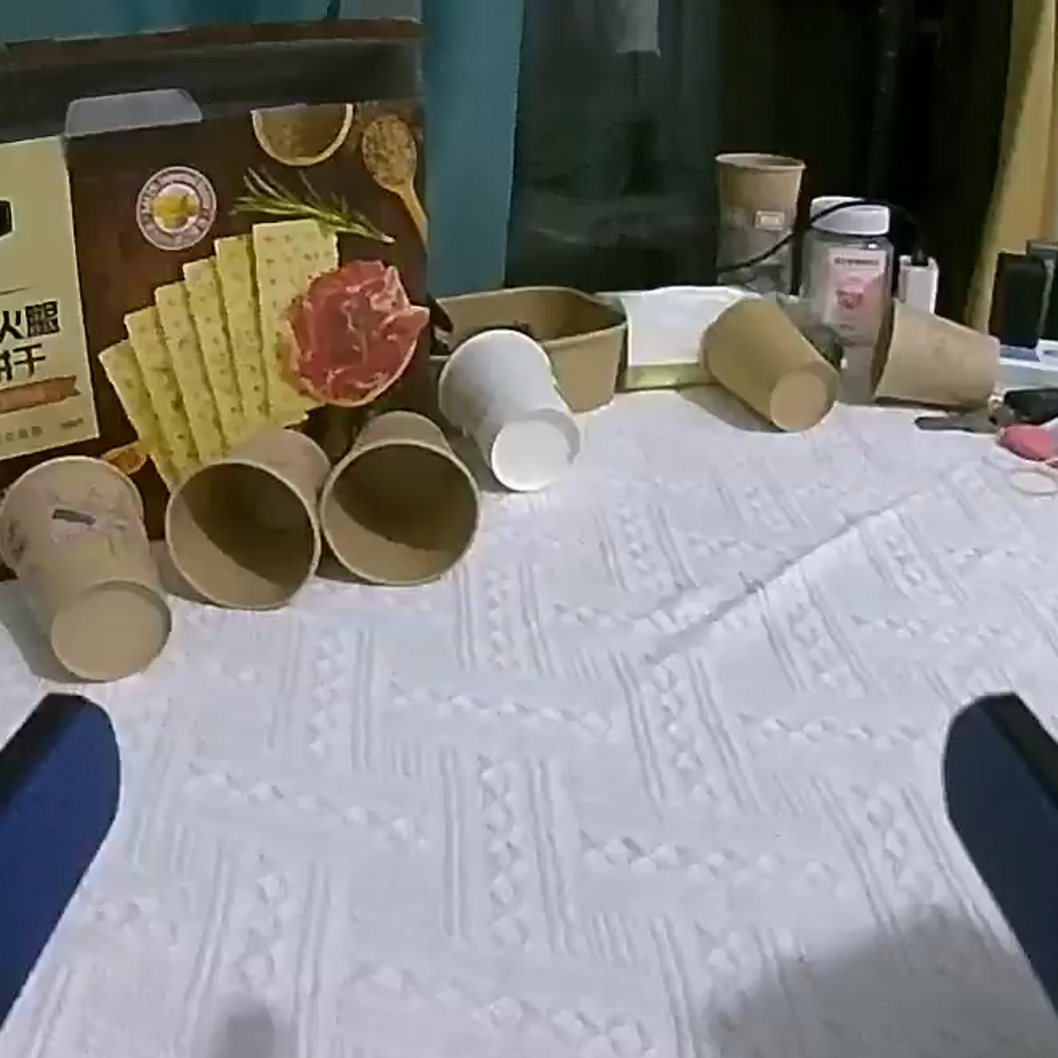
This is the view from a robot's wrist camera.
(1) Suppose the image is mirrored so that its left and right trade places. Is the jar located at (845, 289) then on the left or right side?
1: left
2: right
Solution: 1
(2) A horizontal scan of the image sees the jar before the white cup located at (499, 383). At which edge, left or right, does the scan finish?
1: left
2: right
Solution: 1
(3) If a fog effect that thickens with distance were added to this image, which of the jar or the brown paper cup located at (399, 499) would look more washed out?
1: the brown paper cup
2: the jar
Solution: 2
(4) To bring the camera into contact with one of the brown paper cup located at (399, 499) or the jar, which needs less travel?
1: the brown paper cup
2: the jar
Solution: 1
